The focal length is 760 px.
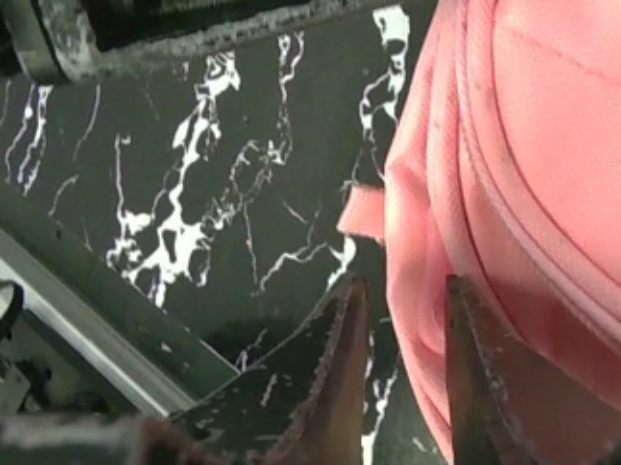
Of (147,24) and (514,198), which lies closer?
(147,24)

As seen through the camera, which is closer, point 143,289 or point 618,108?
point 618,108

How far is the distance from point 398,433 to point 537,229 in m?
0.20

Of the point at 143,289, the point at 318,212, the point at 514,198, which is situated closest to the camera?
the point at 514,198

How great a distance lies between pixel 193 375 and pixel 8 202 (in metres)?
0.18

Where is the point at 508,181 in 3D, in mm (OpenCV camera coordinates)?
(36, -9, 132)

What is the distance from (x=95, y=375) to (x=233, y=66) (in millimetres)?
180

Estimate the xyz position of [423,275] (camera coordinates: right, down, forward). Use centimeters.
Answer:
(2.3, 0.9, 15.1)

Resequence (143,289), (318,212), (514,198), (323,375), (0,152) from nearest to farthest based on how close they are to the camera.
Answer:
(323,375), (514,198), (318,212), (143,289), (0,152)

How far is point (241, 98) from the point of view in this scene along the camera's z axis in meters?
0.36

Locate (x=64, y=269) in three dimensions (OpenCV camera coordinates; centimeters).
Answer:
(-13.6, 2.0, 44.6)

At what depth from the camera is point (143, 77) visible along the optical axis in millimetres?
400

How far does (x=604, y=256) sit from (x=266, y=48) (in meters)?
0.25

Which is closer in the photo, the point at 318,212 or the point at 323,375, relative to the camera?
the point at 323,375

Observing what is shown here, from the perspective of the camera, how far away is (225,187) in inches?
14.36

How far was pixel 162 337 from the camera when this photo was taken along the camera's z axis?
0.40m

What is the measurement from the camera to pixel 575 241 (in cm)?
12.7

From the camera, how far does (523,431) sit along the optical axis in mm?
78

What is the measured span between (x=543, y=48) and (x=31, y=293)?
0.39 meters

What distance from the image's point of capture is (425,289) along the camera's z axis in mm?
152

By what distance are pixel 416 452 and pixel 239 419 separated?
0.23 meters

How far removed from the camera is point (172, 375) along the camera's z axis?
1.308 ft

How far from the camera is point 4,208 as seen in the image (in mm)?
481
